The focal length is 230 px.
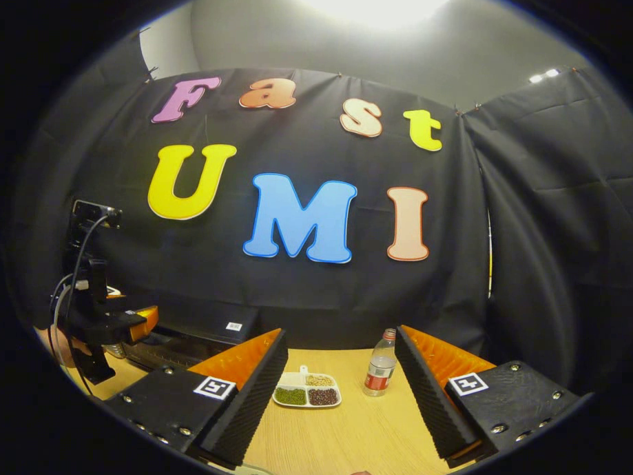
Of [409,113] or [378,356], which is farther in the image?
[409,113]

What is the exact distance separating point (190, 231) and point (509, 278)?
112.6 centimetres

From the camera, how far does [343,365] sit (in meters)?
0.534

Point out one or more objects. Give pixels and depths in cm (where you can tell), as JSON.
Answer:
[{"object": "small plastic bottle", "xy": [381, 367], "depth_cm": 36.5}, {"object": "wooden table", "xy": [349, 433]}, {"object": "oven", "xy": [198, 325], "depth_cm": 36.4}]

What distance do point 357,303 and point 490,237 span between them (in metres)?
0.631

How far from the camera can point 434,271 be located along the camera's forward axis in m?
0.691

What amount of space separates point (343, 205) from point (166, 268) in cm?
61.4

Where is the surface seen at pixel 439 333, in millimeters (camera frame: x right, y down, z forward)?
(457, 414, 662)

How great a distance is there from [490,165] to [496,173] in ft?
0.194

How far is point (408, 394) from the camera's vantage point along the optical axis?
0.363m

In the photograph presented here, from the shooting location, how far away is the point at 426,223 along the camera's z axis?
70.9 centimetres

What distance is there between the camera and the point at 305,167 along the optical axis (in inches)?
26.49

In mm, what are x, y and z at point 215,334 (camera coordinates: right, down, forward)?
(-195, 203, 346)

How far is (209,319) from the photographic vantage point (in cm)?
40.5

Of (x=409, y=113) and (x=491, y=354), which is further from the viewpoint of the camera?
(x=409, y=113)

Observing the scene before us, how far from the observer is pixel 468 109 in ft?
2.706

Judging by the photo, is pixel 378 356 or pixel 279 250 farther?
pixel 279 250

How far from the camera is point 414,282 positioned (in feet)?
2.215
